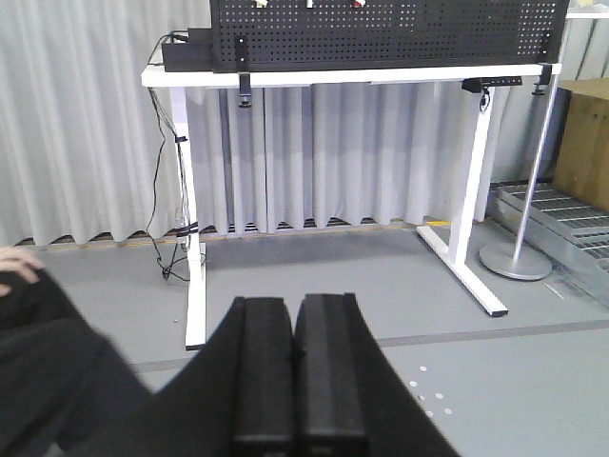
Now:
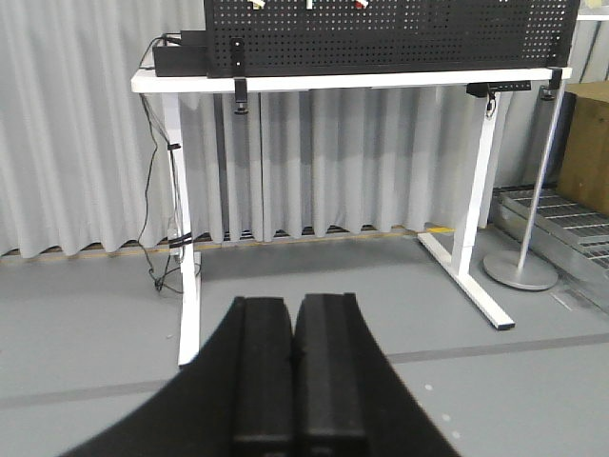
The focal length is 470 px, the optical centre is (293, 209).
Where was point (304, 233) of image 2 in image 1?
[305, 225]
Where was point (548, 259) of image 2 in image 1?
[543, 251]
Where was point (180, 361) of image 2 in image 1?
[187, 343]
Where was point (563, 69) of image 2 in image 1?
[553, 65]
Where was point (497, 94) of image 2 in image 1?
[491, 90]
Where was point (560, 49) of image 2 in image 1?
[550, 46]
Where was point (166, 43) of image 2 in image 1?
[174, 40]
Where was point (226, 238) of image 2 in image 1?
[231, 230]
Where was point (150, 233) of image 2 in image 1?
[158, 224]
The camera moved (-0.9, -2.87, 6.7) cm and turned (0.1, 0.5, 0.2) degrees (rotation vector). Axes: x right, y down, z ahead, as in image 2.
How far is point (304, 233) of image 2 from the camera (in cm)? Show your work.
Same point in image 1: (305, 225)
Lens distortion: small
Corrected for the turn = (305, 225) rotated by (-0.1, -0.5, -0.2) degrees = (301, 226)
Shift in y = 226 - 233 = -7 px, too small to triangulate
Depth: about 216.3 cm
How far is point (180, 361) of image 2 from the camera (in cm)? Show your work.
Same point in image 1: (187, 343)
Lens distortion: small
Corrected for the turn = (187, 343) rotated by (-0.1, -0.5, -0.2) degrees = (183, 345)
Shift in y = 345 - 361 = -16 px
Pixels from centre = 345 - 209 = 136 px
Depth = (focal length * move down - pixels from centre * move ahead) / shift = (470 * (-2.87) - 136 * 6.7) / (-16) = (-1348.9 - 911.2) / (-16) = -2260.1 / (-16) = 141.3 cm
